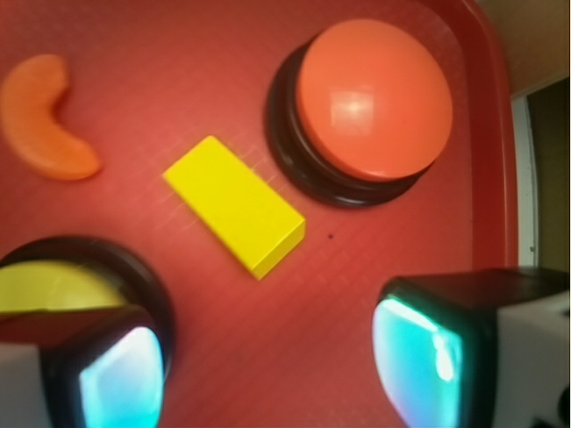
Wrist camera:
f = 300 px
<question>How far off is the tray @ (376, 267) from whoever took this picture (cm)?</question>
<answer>15.1cm.</answer>
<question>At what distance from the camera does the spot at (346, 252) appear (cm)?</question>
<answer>14.8cm.</answer>
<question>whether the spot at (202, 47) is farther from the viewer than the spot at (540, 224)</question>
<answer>No.</answer>
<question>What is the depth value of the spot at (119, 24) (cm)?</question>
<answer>13.9cm.</answer>
